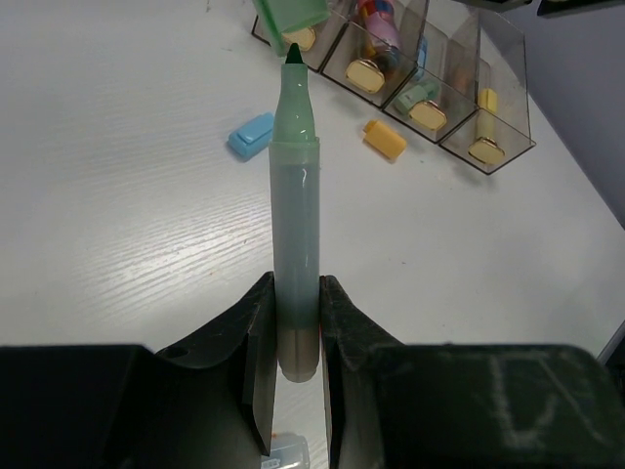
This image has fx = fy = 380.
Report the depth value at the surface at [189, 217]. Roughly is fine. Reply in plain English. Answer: I'd say 280 mm.
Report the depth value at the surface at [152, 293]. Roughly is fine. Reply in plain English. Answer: I'd say 249 mm.
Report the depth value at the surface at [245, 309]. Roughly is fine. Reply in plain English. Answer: I'd say 104 mm.
